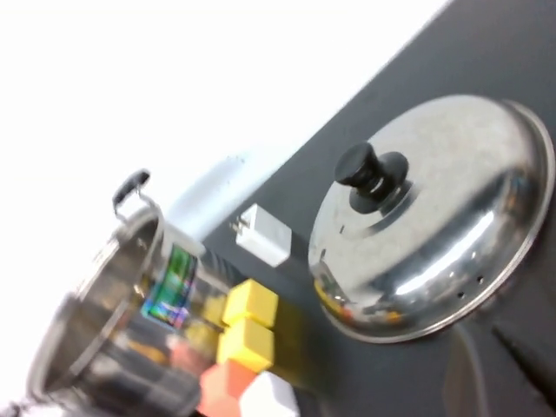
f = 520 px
Camera-to-point (52,29) range (mm)? -> It's roughly 625 mm from the lens.
Camera distance of point (383,37) (mm)? -> Its depth is about 636 mm.
Could you estimate how far point (313,365) is from the camera (mm)? -> Depth: 375 mm.
